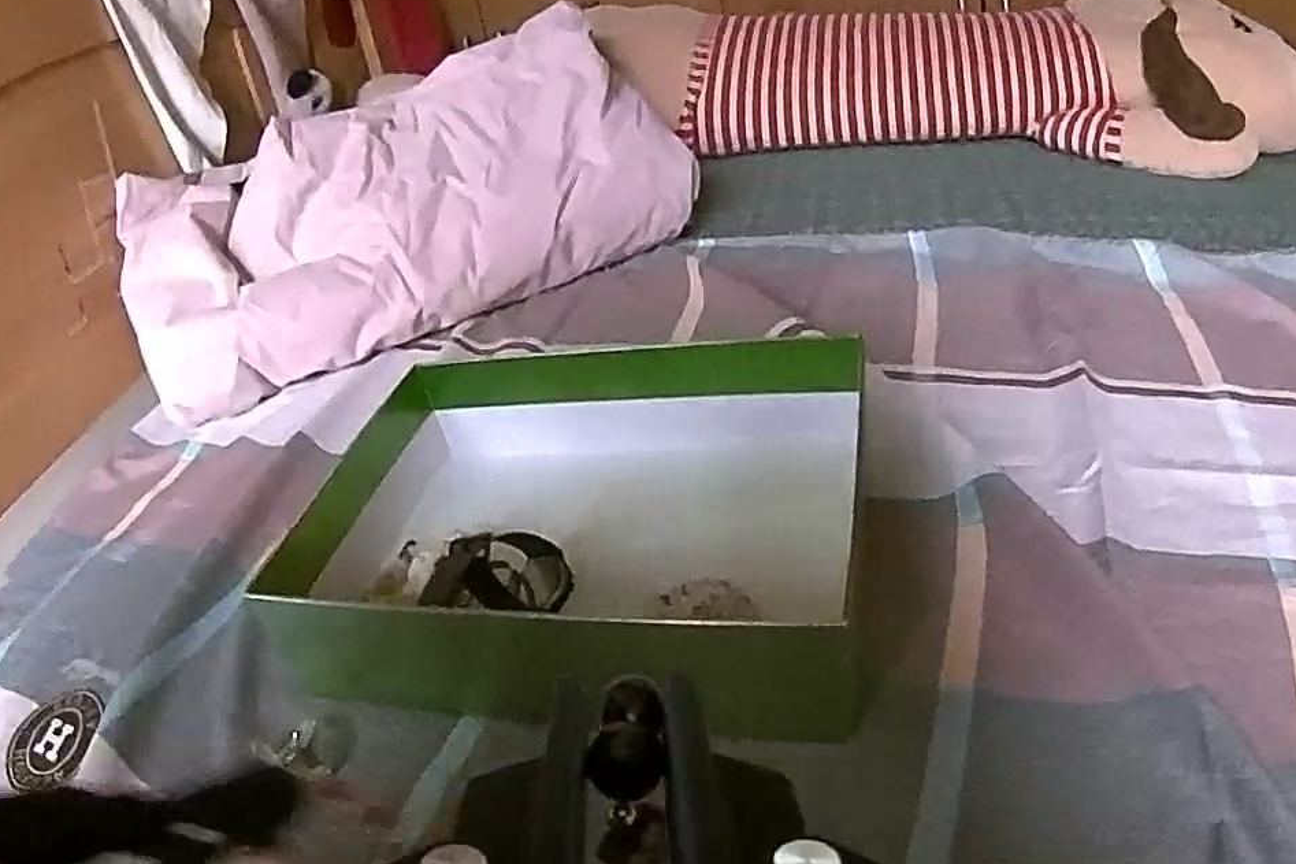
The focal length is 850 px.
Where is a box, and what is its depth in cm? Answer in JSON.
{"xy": [669, 464], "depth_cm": 48.9}
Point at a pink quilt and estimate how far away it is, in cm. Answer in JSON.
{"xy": [517, 174], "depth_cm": 69.8}
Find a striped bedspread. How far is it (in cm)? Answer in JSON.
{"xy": [1270, 637], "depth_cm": 29.6}
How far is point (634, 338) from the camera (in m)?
0.637
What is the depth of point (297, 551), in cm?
40.3
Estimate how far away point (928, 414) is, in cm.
47.6
